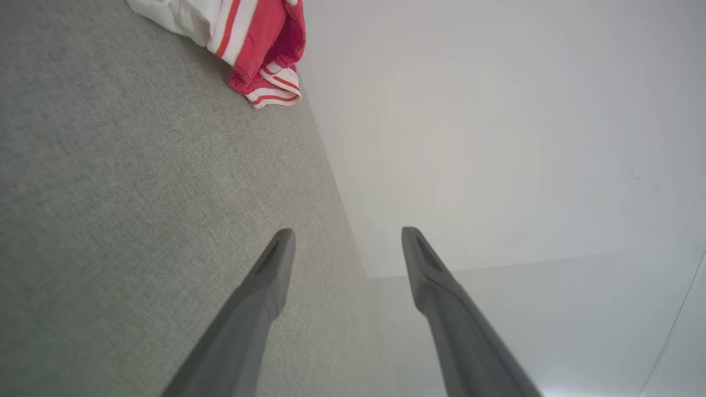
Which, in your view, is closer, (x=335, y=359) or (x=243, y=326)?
(x=243, y=326)

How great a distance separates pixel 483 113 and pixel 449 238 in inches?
13.60

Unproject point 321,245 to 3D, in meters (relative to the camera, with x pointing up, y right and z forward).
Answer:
(-0.062, -0.032, 0.308)

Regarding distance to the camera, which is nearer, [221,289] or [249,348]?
[249,348]

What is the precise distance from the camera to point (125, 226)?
4.77 inches

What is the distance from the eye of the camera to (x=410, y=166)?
2.181 ft

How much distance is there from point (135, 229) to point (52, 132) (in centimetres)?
5.0

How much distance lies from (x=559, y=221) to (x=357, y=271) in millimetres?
560

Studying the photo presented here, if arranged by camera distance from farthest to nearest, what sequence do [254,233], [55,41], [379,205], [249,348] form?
[379,205]
[254,233]
[55,41]
[249,348]

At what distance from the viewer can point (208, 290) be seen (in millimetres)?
156

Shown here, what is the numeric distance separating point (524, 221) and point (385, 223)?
352 mm

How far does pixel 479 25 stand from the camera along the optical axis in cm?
49.8

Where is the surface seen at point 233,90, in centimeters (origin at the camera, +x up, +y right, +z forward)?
(7.8, -9.0, 20.9)

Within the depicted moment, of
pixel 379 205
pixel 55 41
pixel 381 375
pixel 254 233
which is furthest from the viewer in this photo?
pixel 379 205

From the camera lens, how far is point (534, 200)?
0.652 meters

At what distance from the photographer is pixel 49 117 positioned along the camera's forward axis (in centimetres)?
10.1

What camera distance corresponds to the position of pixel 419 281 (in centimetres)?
8.2

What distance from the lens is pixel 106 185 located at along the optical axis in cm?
11.6

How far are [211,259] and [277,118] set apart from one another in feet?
0.515

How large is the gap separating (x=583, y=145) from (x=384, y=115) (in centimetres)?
42.9

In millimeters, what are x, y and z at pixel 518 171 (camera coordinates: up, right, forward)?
(45, 388, 623)

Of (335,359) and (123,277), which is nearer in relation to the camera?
(123,277)

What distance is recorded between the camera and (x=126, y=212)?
12.2 cm
